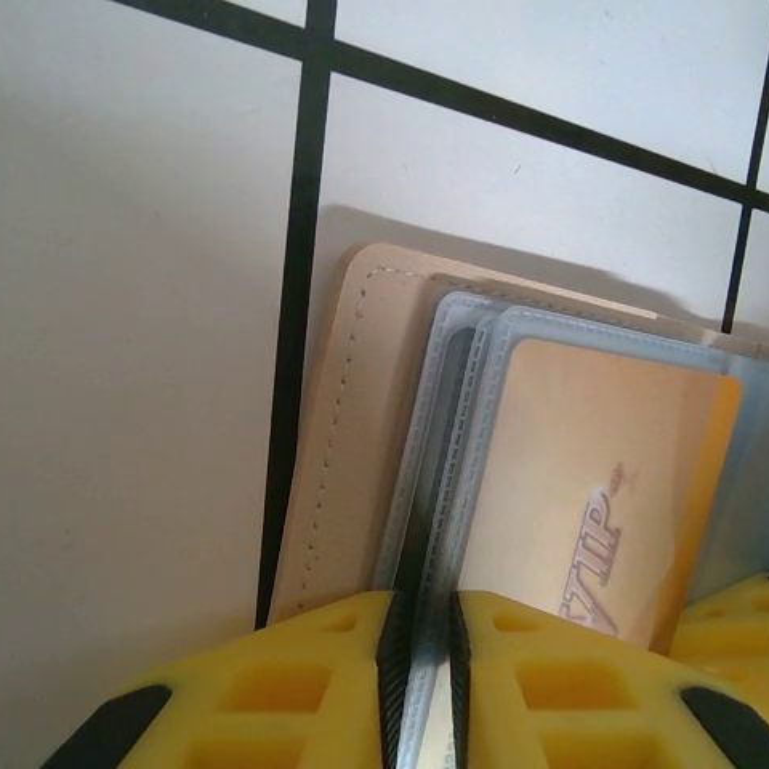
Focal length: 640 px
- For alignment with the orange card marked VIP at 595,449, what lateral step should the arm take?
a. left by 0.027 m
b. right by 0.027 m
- b. right by 0.027 m
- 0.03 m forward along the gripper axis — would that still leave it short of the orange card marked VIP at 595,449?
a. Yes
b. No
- b. No
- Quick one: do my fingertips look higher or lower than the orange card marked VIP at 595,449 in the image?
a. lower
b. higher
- a. lower
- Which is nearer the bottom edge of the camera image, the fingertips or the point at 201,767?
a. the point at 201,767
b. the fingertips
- a. the point at 201,767
